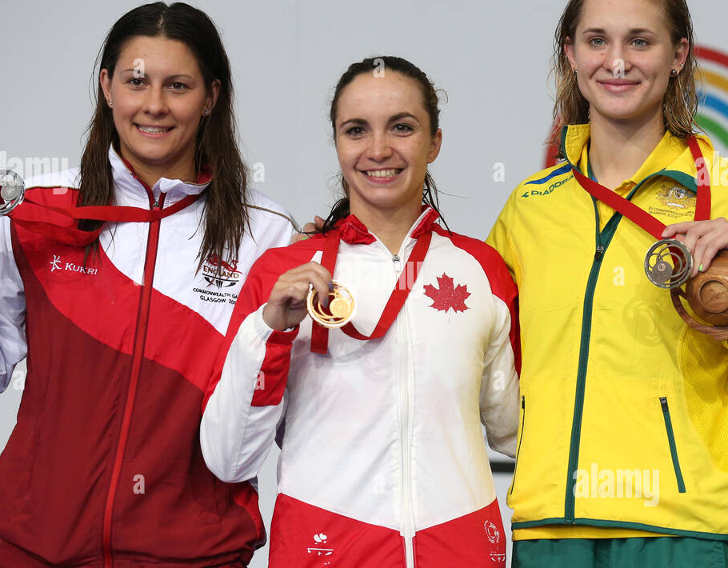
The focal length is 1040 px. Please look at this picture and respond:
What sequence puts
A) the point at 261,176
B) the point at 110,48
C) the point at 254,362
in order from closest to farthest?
the point at 254,362 → the point at 110,48 → the point at 261,176

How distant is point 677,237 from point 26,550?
51.4 inches

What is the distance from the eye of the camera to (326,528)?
5.90 feet

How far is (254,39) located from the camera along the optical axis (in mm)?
3607

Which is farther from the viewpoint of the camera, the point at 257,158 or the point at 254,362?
the point at 257,158

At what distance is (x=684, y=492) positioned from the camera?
1.75m

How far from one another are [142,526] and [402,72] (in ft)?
3.21

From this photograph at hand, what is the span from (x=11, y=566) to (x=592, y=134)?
4.52 feet

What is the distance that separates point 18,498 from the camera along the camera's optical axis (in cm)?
196

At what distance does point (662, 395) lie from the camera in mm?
1811

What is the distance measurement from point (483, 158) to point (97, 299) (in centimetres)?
194

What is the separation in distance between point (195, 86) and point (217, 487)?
791mm

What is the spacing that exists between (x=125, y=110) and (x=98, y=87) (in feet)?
0.75

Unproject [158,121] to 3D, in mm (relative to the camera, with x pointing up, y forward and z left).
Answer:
(317, 2044, 399)

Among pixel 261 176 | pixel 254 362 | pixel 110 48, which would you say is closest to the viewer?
pixel 254 362

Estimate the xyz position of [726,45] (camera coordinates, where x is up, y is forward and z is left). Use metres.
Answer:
(0.85, 3.71, -1.29)

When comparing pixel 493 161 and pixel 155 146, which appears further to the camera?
pixel 493 161

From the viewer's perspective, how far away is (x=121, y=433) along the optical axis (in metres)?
1.95

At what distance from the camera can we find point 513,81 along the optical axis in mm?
3655

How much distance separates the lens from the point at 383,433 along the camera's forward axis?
1.82 m

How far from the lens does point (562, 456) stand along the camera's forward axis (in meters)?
1.82

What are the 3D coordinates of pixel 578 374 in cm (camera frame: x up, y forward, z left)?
(-16, 185, -38)
